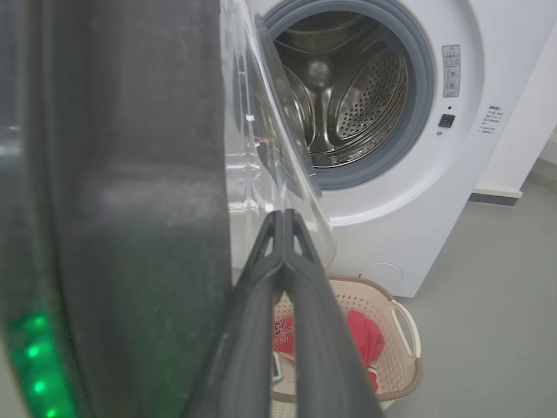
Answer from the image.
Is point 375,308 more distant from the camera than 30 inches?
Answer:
No.
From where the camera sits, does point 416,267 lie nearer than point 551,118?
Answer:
Yes.
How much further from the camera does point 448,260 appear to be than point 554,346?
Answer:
9.6 inches.
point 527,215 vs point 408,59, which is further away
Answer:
Point 527,215.
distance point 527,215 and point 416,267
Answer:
35.6 inches.
